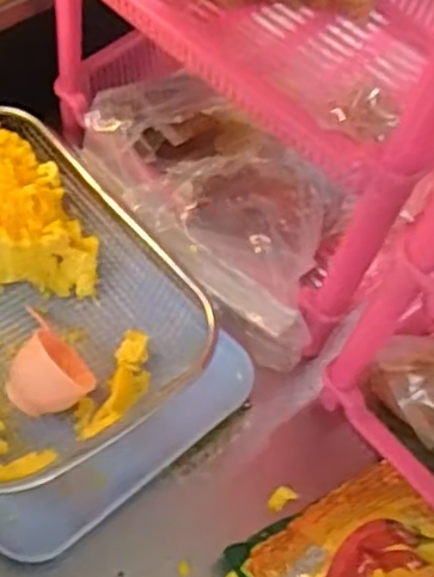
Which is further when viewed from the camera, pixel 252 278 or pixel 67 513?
pixel 252 278

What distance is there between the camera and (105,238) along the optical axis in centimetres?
60.0

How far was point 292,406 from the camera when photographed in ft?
1.880

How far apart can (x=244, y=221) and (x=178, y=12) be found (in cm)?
15.2

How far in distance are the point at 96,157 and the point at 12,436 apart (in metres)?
0.216

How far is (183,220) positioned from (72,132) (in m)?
0.139

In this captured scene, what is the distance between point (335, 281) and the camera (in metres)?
0.510

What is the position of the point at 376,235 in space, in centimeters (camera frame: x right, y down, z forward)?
(9.0, -2.9, 46.7)

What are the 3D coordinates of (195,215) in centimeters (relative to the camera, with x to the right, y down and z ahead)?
(-1.6, -5.0, 55.0)

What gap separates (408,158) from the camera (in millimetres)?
417

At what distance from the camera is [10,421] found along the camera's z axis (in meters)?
0.512

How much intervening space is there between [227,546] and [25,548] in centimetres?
13.0

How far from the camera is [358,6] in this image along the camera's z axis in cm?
55.3

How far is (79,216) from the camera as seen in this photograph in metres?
0.596

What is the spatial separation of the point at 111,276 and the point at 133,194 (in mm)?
66

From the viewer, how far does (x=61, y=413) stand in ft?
1.697

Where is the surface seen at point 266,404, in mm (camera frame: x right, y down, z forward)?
(34, 83, 563)

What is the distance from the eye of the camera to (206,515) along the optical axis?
51.7 centimetres

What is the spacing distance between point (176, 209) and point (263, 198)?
6.1cm

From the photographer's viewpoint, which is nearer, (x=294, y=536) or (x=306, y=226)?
(x=294, y=536)
